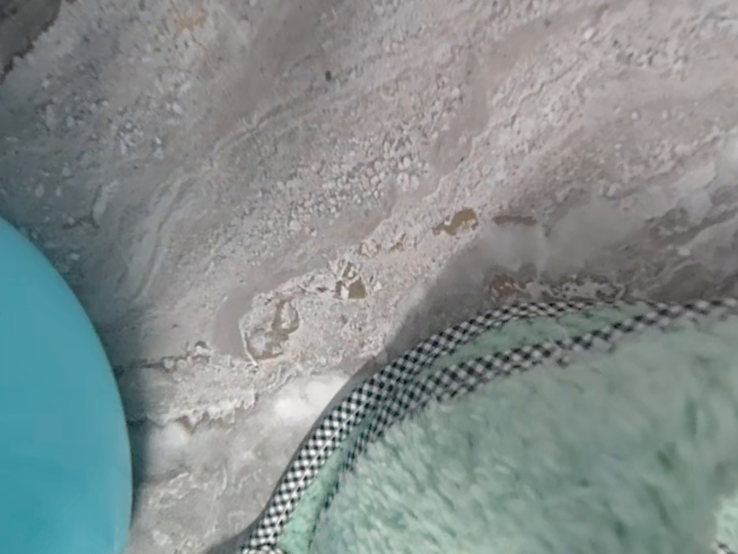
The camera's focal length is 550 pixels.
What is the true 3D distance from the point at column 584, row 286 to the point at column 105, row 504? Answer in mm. about 130 mm
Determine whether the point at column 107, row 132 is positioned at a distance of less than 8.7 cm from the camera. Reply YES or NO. NO
